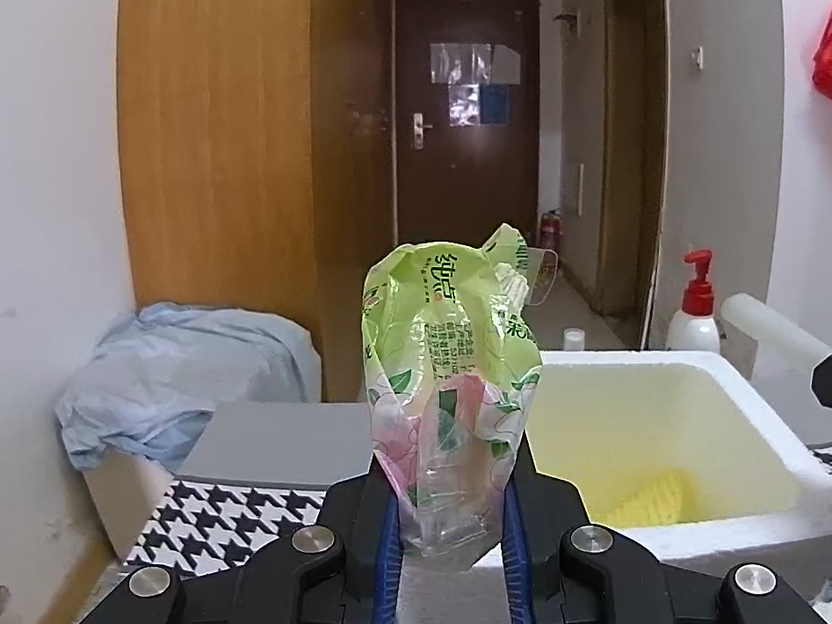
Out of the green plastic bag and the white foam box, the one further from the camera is the white foam box.
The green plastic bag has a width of 3 cm.
